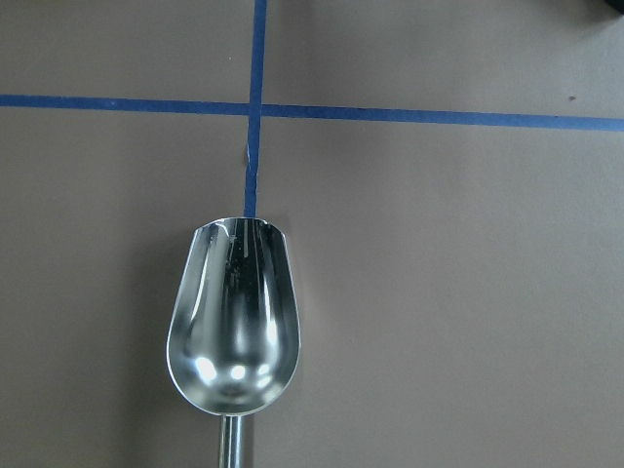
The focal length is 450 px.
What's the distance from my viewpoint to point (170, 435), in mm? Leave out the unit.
372
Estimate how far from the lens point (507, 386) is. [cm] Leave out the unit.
37.0
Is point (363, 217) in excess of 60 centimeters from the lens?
no
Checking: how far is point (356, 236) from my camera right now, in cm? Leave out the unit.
37.4
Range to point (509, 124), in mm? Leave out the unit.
374
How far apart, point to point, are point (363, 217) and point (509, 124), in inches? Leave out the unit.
5.7
